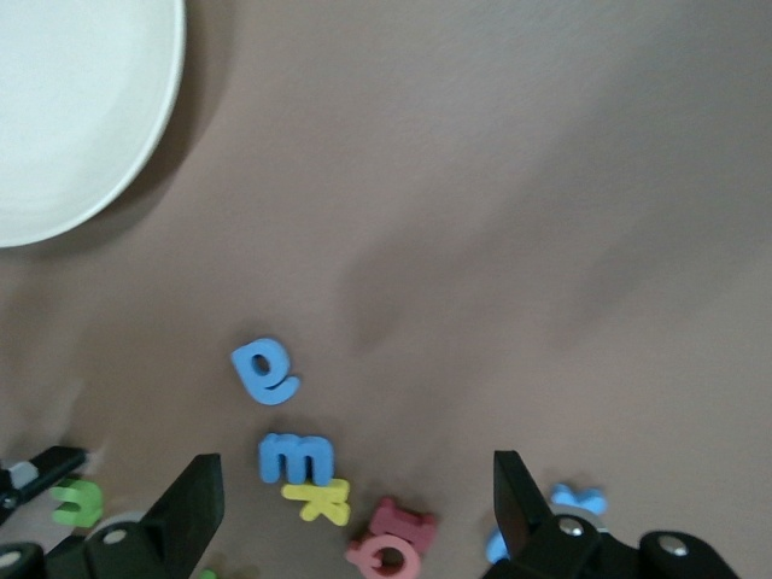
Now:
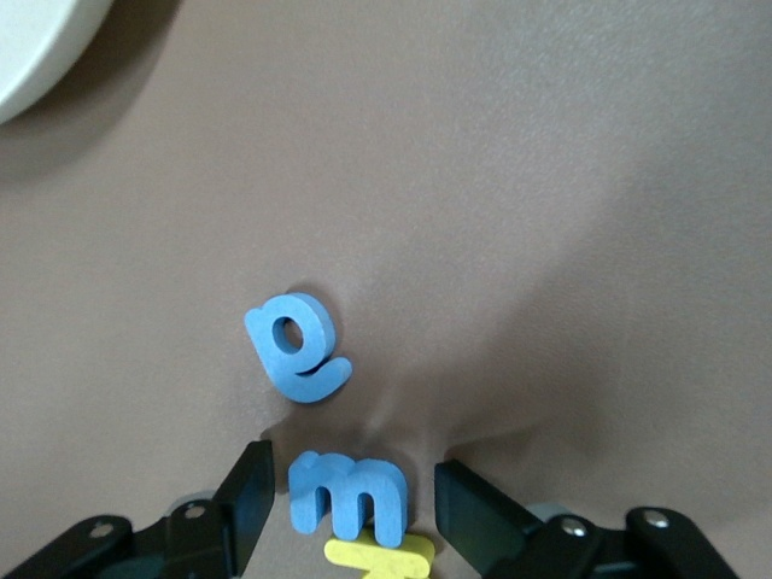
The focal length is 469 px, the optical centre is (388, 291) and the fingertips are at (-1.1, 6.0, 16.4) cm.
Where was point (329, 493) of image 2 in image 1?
[285, 457]
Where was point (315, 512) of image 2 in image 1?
[276, 469]
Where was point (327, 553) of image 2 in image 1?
[283, 493]
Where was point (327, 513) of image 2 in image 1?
[283, 469]
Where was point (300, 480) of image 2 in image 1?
[267, 451]
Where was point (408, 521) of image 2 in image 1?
[334, 471]
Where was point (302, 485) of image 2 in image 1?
[268, 454]
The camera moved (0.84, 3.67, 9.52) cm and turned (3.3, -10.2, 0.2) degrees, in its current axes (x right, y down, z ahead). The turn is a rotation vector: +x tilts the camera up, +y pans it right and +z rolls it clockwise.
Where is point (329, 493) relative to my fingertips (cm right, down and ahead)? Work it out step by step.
Same point in image 1: (285, 457)
Lens distortion: small
Corrected for the turn = (285, 457) rotated by (-3.3, 10.2, -0.2) degrees = (369, 484)
Parallax in x = 369 - 329 = 40 px
Pixels from centre = 369 - 388 = -19 px
Depth = (focal length * move right - pixels from centre * move ahead) / parallax = (469 * 0.84 - (-19) * 9.52) / 40 = (393.96 - (-180.88)) / 40 = 574.84 / 40 = 14.4 cm
Right of the camera = (x - centre x) * depth / focal length = (329 - 388) * 14.4 / 469 = -1.8 cm
Down from the camera = (y - centre y) * depth / focal length = (493 - 291) * 14.4 / 469 = 6.2 cm
From the fingertips = (right, down, depth) - fingertips = (-1.8, 6.2, 14.4) - (-1.1, 6.0, 16.4) = (-0.7, 0.2, -2.0) cm
If I closed now, would that point be between the fingertips? yes
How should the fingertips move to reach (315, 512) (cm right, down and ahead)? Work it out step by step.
Same point in image 1: (276, 469)
Lens distortion: small
Corrected for the turn = (276, 469) rotated by (-3.3, 10.2, -0.2) degrees = (361, 496)
Parallax in x = 361 - 315 = 46 px
Pixels from centre = 361 - 388 = -27 px
Depth = (focal length * move right - pixels from centre * move ahead) / parallax = (469 * 0.84 - (-27) * 9.52) / 46 = (393.96 - (-257.04)) / 46 = 651 / 46 = 14.2 cm
Right of the camera = (x - centre x) * depth / focal length = (315 - 388) * 14.2 / 469 = -2.2 cm
Down from the camera = (y - centre y) * depth / focal length = (512 - 291) * 14.2 / 469 = 6.7 cm
From the fingertips = (right, down, depth) - fingertips = (-2.2, 6.7, 14.2) - (-1.1, 6.0, 16.4) = (-1.1, 0.7, -2.2) cm
If I closed now, would that point be between the fingertips? yes
